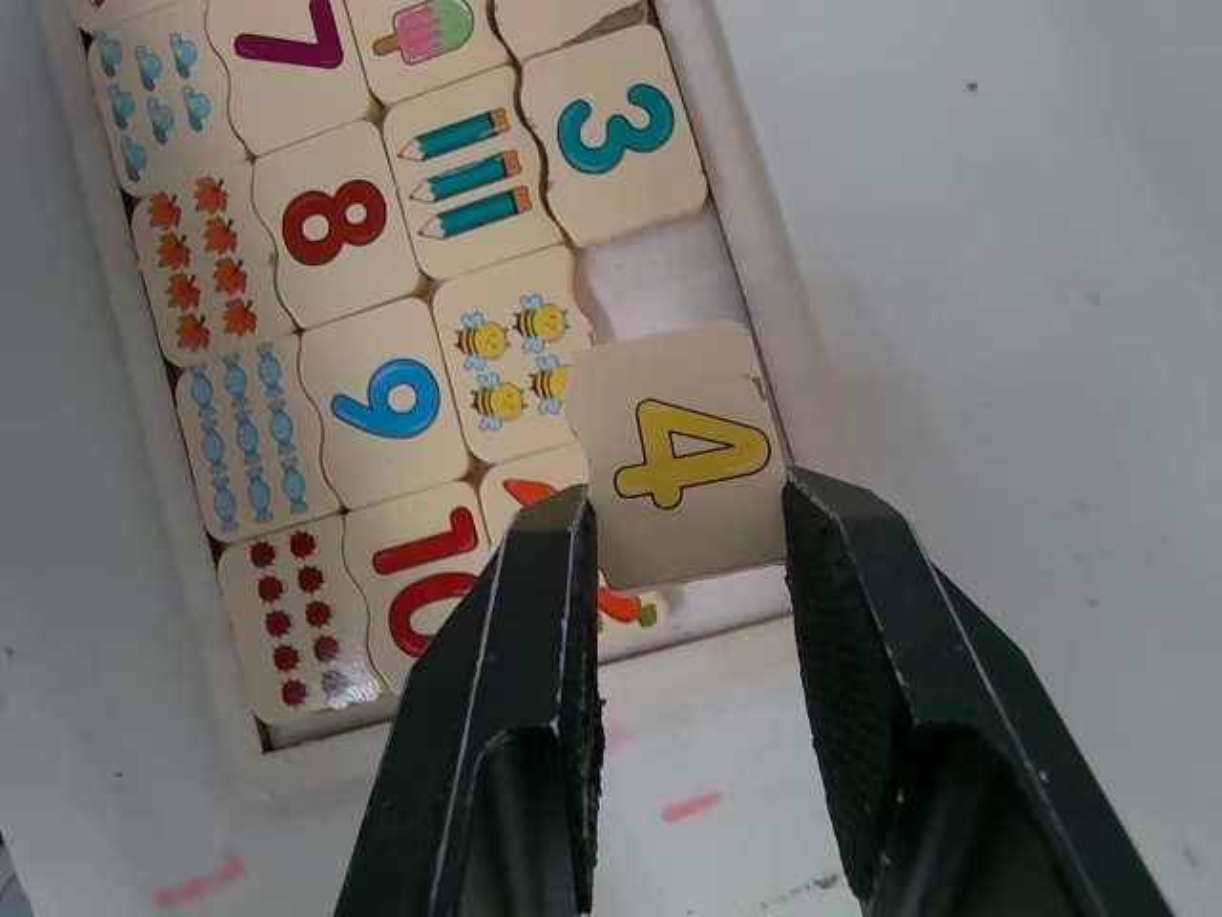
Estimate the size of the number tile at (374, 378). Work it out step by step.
Physical size ≈ 3.5 cm
Edges: (358, 316), (404, 493)
Size in pixels = √((404 − 358)² + (493 − 316)²) = 183 px
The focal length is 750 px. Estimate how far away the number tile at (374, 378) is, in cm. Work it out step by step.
Depth = focal length × physical size / size in pixels = 750 × 3.5 / 183 = 14.3 cm
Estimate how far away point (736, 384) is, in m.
0.100
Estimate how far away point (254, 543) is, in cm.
14.5
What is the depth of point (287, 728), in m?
0.148
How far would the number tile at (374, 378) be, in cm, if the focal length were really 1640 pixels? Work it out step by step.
Depth = focal length × physical size / size in pixels = 1640 × 3.5 / 183 = 31.4 cm
